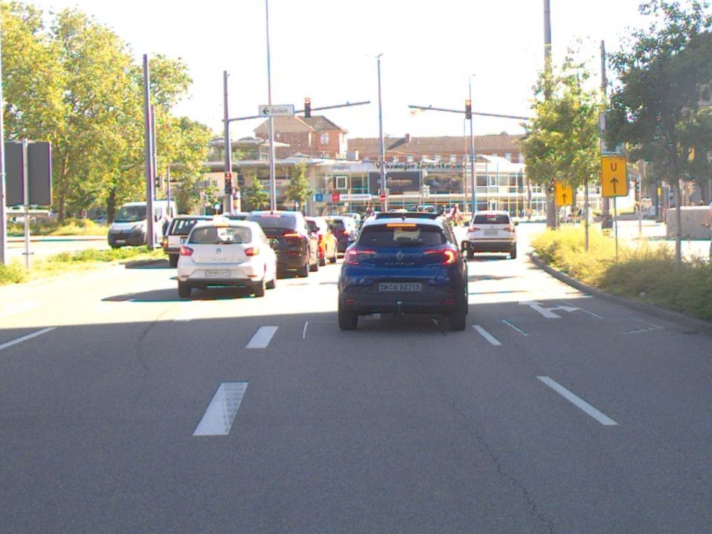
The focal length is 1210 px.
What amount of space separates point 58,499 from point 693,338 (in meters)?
10.1

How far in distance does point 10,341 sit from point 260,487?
9264 millimetres

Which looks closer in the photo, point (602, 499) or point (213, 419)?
point (602, 499)

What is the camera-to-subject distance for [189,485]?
727 centimetres

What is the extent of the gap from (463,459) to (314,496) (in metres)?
1.27

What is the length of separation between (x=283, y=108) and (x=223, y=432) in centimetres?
4374

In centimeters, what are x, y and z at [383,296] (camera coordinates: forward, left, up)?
(1628, -38, -37)

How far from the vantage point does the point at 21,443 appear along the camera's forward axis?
866cm

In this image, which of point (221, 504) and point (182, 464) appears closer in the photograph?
point (221, 504)

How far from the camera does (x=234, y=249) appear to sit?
2384 cm

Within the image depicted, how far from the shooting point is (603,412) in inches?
376

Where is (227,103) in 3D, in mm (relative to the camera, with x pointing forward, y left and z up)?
(52141, 5402, 6613)

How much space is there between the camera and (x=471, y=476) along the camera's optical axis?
7.30 metres

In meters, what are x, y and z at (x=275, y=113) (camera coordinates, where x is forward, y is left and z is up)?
(52.08, 3.38, 6.24)

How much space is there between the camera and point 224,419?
9.58 m

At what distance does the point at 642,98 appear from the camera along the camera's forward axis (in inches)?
775

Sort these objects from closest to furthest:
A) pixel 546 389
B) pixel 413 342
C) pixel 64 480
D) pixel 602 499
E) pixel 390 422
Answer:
pixel 602 499 → pixel 64 480 → pixel 390 422 → pixel 546 389 → pixel 413 342

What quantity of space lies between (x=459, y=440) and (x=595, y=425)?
49.0 inches

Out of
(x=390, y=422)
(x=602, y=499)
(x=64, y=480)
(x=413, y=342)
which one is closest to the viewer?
(x=602, y=499)

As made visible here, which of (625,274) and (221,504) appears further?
(625,274)

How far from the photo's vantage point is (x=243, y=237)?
24186 mm

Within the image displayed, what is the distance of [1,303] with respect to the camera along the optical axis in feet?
75.4

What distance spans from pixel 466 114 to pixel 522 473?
45380mm
